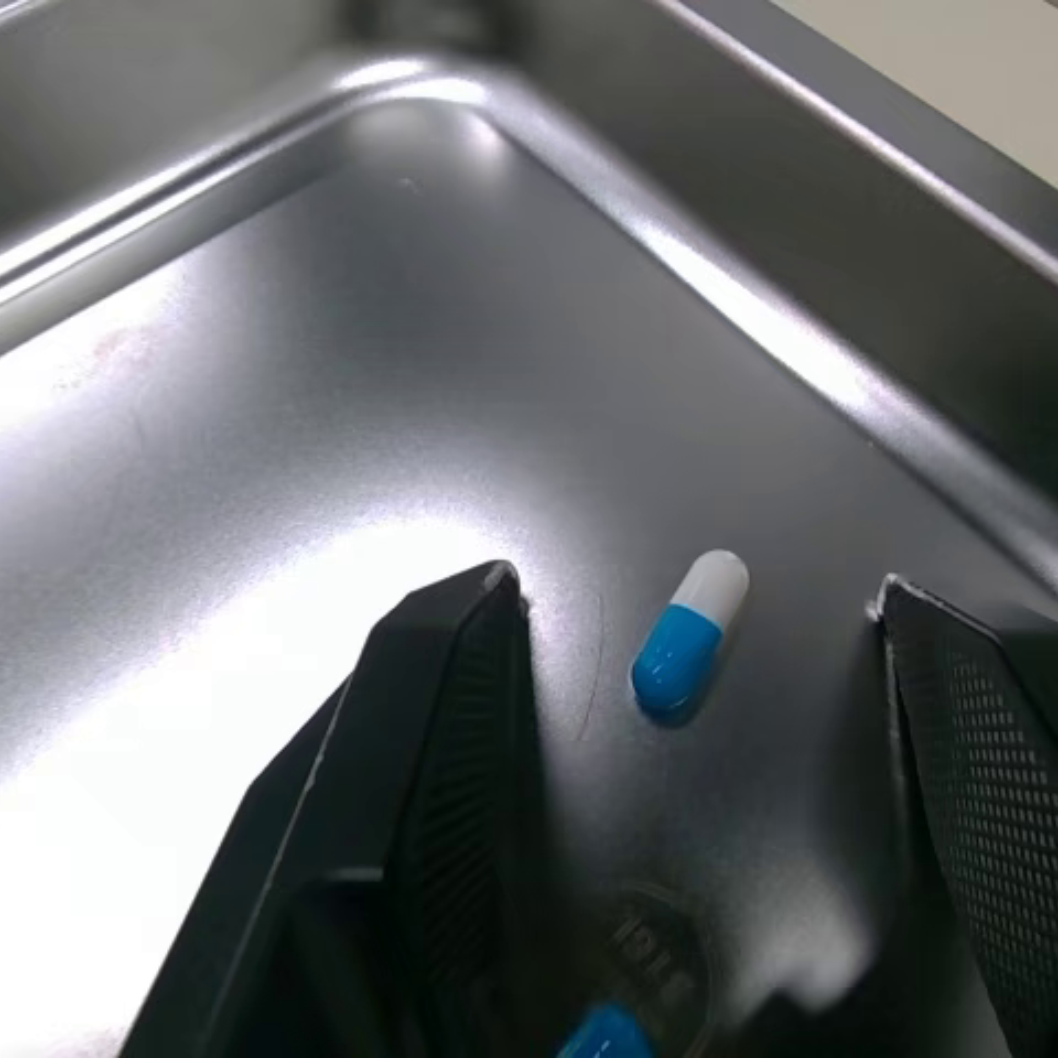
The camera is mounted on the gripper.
Operator: How long is it, the capsule located at x=671, y=666? No need to be exact.
Robot: 2cm
Operator: Let me know the depth of the capsule located at x=671, y=666. No need to be exact.
Robot: 10cm
